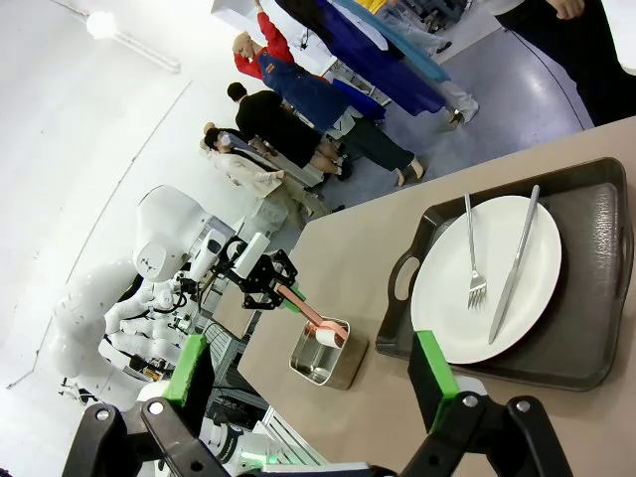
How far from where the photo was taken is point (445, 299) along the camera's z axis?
0.516 metres

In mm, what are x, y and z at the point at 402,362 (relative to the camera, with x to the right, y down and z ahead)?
(133, 186, 541)

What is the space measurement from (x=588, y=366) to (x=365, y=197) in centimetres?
305.0

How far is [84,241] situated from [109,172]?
3.237ft

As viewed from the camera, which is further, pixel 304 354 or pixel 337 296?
pixel 337 296

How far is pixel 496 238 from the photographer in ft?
1.576

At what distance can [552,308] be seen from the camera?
36.0cm

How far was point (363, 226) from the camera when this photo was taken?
92.8cm

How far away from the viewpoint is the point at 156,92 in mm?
4558

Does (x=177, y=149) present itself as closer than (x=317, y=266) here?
No

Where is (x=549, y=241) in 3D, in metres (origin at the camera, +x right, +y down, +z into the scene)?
(0.285, -0.003, 0.386)

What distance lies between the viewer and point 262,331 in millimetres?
1143

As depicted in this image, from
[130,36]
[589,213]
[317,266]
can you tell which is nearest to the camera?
[589,213]

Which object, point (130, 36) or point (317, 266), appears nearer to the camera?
point (317, 266)

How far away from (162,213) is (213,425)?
2.201 feet

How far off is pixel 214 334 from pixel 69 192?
3.230 metres

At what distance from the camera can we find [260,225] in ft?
16.170

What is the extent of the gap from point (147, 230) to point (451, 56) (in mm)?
3505

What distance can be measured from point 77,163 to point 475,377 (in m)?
5.134

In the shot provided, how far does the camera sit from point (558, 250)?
1.195 ft

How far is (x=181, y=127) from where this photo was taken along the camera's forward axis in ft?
15.497

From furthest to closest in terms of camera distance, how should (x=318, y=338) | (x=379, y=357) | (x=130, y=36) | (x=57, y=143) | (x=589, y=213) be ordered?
(x=130, y=36) → (x=57, y=143) → (x=318, y=338) → (x=379, y=357) → (x=589, y=213)

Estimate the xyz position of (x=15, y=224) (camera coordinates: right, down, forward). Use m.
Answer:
(-4.008, -0.270, 3.554)
